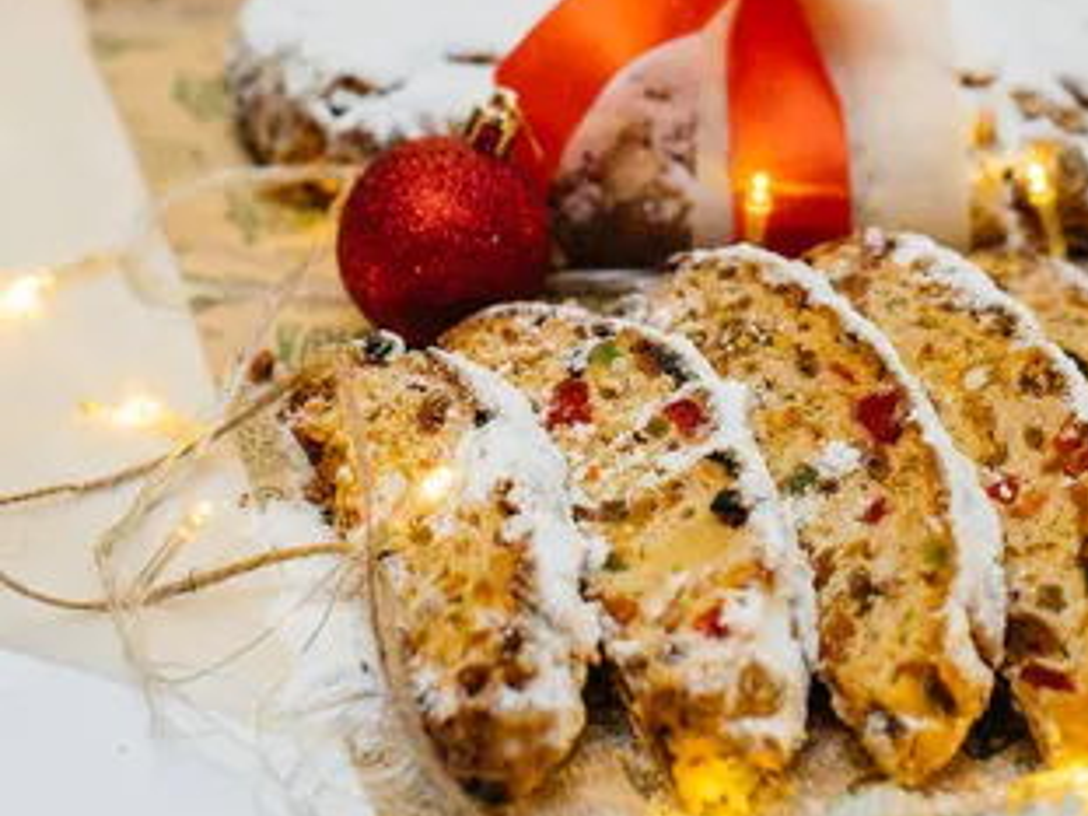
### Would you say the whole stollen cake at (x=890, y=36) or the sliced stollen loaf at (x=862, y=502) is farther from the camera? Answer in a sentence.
The farther one is the whole stollen cake.

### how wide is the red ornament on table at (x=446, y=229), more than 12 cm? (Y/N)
N

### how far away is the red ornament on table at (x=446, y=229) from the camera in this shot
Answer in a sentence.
That's 87.9 cm.

